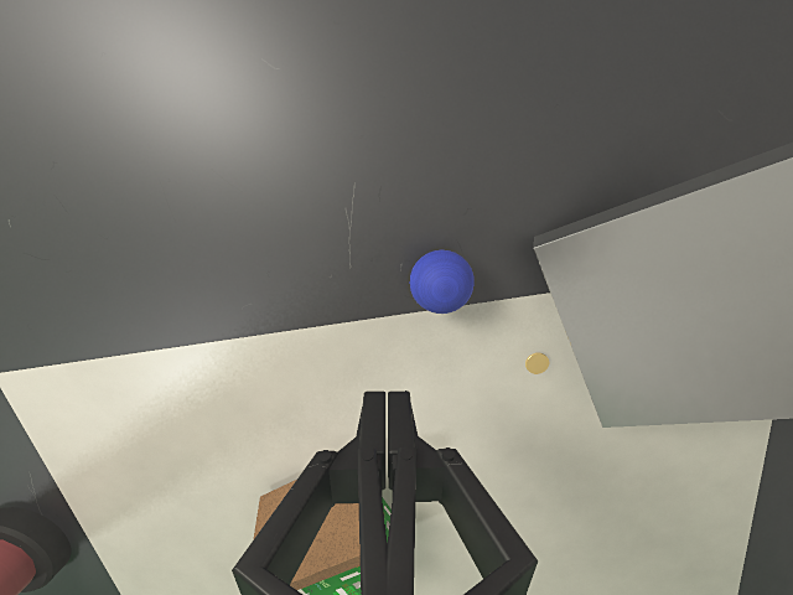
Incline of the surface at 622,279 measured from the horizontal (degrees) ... 24
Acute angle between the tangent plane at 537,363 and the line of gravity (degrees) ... 90
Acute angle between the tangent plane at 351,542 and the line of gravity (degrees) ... 23
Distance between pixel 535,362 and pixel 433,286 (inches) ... 4.7
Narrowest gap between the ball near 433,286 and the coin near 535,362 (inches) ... 3.1
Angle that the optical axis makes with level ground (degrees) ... 74
